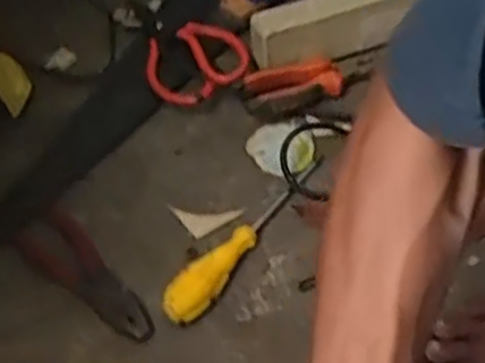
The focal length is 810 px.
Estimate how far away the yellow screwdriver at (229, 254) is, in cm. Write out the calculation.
Edge pixels: (167, 317), (290, 194)
Real size across the line of sight ≈ 15.1 cm
Size in the image = √((290 - 167)² + (317 - 194)²) = 174 px
Depth = focal length · real size / size in the image = 810 · 15.1 / 174 = 70.3 cm
